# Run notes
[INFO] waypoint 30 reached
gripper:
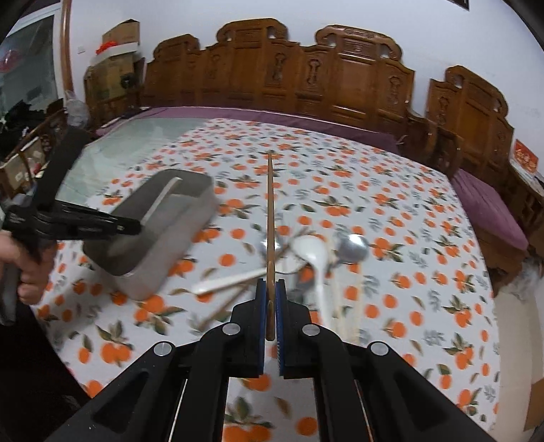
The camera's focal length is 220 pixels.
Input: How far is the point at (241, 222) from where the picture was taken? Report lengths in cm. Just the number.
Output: 33.4
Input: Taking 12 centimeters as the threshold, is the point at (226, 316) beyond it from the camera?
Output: Yes
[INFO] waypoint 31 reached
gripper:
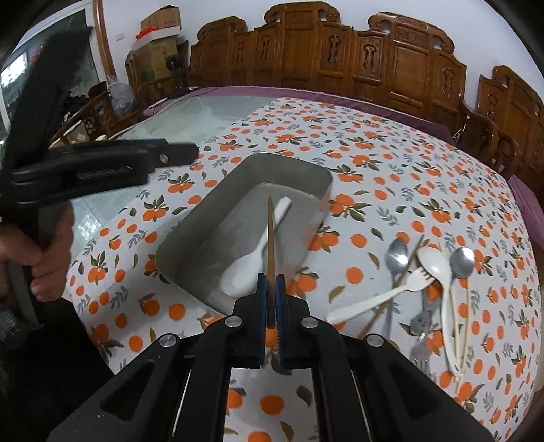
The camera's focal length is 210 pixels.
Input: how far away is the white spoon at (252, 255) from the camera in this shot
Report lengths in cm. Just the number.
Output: 23.2
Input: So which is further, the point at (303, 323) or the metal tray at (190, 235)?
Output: metal tray at (190, 235)
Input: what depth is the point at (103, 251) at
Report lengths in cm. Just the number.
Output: 25.7
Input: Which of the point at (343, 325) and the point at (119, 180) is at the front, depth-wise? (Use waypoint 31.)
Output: point at (119, 180)
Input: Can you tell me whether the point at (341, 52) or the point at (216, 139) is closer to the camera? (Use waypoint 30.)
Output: point at (216, 139)
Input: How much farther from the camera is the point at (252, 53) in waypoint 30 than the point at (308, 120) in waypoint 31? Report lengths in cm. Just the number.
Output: 65.7
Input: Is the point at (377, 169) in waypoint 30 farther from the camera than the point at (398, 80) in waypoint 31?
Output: No
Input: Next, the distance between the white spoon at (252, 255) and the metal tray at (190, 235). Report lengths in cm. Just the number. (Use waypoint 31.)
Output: 7.4
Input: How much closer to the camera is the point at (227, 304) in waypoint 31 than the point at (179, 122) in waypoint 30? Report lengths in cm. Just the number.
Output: 53.1
